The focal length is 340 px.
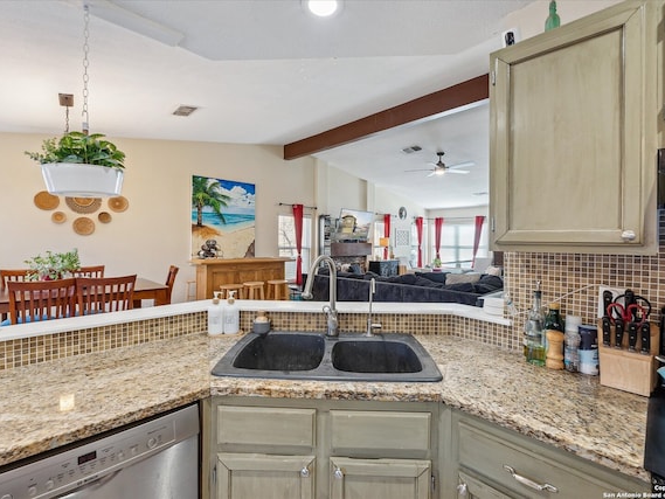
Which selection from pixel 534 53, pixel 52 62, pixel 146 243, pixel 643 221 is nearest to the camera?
pixel 643 221

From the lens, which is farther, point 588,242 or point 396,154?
point 396,154

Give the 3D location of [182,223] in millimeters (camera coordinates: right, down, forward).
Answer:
(-2204, -379, 5044)

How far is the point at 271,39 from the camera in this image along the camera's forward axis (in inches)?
73.2

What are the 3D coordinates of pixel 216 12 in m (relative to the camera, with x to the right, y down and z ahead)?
(-0.56, -1.14, 1.64)

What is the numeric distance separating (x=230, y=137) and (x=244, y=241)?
1.63 meters

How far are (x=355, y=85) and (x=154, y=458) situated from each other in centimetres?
341

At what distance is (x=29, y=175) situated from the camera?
4.19 meters

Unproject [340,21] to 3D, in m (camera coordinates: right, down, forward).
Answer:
(0.04, -1.12, 1.68)

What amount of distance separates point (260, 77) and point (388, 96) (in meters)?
1.46

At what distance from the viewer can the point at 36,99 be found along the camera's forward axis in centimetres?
324

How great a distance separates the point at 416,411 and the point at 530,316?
2.17 feet

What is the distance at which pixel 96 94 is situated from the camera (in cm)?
319

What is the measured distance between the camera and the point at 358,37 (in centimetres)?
183

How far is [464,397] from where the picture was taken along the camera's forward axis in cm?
105

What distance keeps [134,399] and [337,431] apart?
627 mm

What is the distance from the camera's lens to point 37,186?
424 cm

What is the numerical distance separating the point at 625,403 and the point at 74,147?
2.59 m

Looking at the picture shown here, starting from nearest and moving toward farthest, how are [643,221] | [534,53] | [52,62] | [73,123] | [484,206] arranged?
[643,221] → [534,53] → [52,62] → [73,123] → [484,206]

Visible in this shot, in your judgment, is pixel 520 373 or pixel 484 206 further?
pixel 484 206

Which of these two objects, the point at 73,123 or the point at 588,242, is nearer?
the point at 588,242

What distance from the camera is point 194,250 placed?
511 centimetres

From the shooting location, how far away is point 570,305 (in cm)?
139
